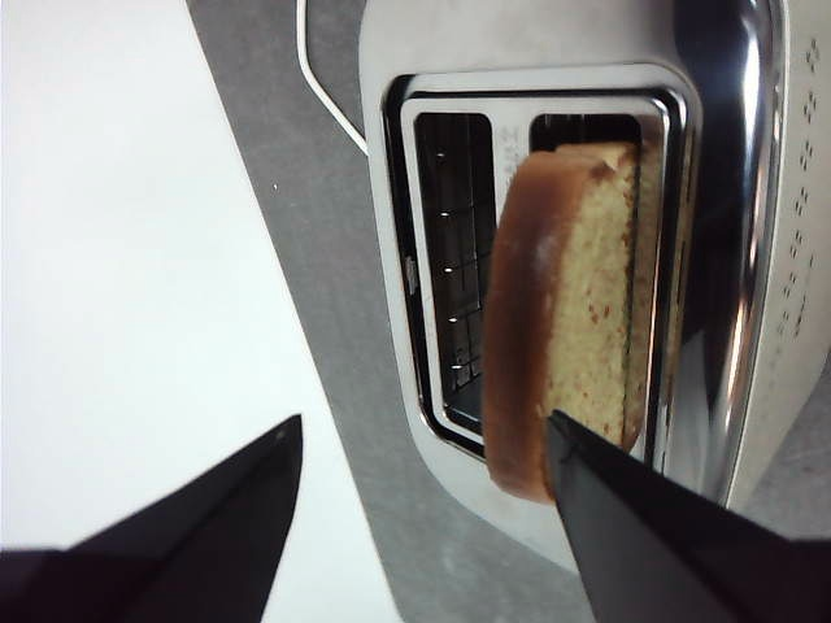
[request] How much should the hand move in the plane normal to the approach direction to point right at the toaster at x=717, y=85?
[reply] right by 7.2 cm, then up by 7.3 cm
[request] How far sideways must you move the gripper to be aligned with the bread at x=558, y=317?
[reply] right by 3.5 cm
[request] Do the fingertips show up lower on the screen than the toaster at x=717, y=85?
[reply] yes
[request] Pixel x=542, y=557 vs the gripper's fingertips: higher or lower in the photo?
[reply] lower
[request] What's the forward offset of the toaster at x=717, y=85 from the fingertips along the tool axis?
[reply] approx. 4.2 cm
